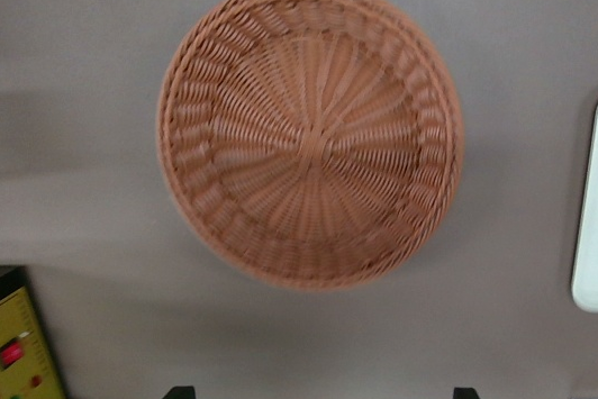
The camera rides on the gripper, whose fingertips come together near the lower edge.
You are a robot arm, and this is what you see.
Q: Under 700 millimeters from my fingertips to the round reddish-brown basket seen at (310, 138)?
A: Yes
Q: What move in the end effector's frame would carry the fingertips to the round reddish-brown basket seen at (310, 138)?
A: 37 millimeters left, 121 millimeters up, 306 millimeters forward
